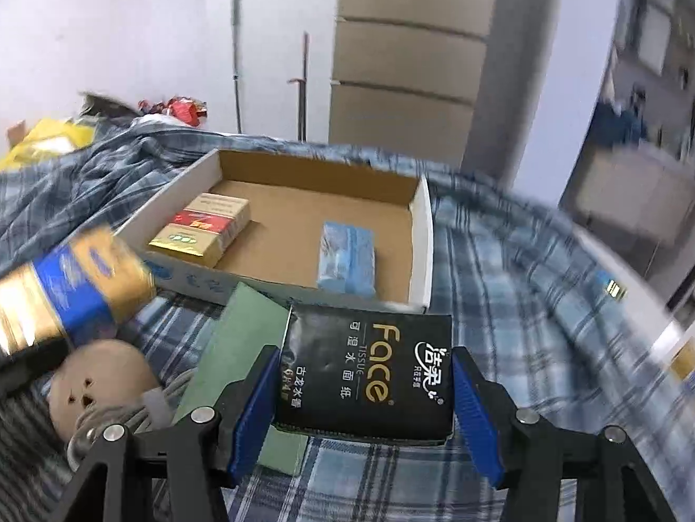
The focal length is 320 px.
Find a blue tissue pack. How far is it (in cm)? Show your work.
Location: (347, 259)
Edge pixels: (320, 257), (375, 263)
Size in the image = √((375 − 320)² + (263 − 257)²) = 55 px
True size ≈ 4.2 cm
Depth = focal length × true size / size in the image = 320 × 4.2 / 55 = 24.4 cm
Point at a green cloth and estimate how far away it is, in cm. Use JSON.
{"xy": [236, 359], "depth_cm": 15.9}
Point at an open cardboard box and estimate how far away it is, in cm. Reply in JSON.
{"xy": [428, 254], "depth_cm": 22.8}
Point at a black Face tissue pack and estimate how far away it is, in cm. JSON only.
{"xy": [368, 375], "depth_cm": 10.3}
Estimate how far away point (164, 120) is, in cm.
42.1
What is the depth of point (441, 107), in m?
1.020
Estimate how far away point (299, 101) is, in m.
1.277
